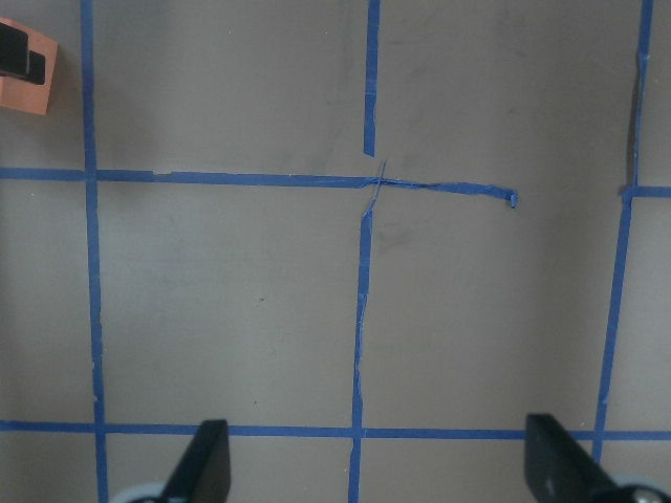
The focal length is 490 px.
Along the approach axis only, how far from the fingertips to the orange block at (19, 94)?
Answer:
roughly 9.3 in
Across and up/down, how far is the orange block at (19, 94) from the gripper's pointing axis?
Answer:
10.4 in to the left; 6.3 in up
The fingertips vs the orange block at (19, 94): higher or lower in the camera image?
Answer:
lower
